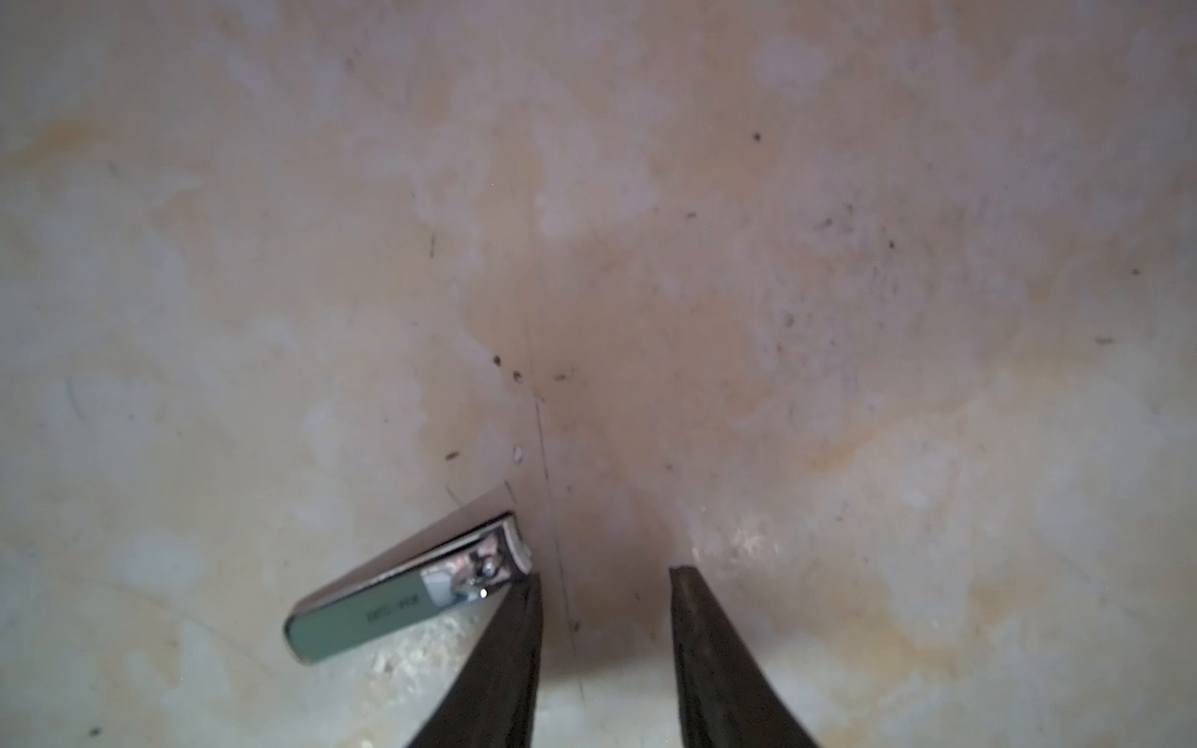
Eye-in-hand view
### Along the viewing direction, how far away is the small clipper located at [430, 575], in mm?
98 mm

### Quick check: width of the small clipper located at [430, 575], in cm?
1.7 cm

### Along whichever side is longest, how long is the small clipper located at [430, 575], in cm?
5.9 cm

